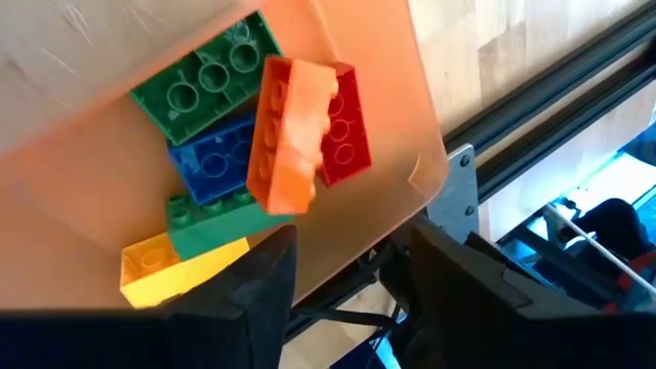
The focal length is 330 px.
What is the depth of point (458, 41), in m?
0.23
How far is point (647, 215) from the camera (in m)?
2.44
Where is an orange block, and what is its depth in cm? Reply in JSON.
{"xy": [299, 82], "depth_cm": 12.9}
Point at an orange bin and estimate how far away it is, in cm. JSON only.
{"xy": [89, 179], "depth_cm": 16.1}
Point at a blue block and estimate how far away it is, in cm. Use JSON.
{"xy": [210, 159], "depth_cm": 16.0}
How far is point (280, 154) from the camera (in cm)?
13.6
